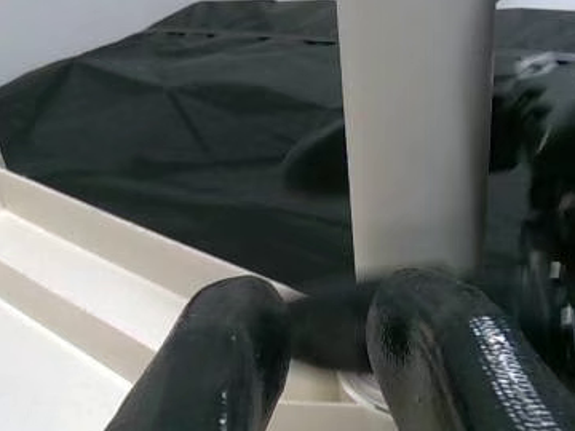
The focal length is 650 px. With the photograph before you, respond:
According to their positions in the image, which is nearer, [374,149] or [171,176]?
[374,149]

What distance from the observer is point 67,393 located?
248 mm

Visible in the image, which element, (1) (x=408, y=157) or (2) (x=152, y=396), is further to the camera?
(1) (x=408, y=157)

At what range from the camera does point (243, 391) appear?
0.07m

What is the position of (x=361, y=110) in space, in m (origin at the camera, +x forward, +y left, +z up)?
(0.169, -0.019, 0.026)

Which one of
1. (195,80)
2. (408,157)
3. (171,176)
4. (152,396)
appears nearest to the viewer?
(152,396)

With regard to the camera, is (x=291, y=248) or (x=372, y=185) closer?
(x=372, y=185)

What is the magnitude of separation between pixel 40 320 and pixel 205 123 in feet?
0.63

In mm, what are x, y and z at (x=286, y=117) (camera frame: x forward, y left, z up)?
(431, 1, 63)

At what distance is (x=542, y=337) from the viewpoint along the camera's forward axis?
14.8 cm

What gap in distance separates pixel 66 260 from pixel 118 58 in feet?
0.94

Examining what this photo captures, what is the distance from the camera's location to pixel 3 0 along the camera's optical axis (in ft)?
1.73

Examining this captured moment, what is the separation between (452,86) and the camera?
0.16 m

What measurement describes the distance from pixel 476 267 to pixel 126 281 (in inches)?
6.40

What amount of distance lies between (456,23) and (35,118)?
0.39 meters

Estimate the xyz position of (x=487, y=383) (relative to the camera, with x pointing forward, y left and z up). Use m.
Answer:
(0.064, -0.020, -0.017)

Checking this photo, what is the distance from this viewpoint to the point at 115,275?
29.6 cm

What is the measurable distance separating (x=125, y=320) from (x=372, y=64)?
6.43 inches

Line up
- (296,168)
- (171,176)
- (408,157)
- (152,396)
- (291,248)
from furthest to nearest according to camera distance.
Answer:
1. (171,176)
2. (291,248)
3. (296,168)
4. (408,157)
5. (152,396)

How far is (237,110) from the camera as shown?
44.5cm

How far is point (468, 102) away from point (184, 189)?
23.7cm

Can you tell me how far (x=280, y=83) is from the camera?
18.41 inches

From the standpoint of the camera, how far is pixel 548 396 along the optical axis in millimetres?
62
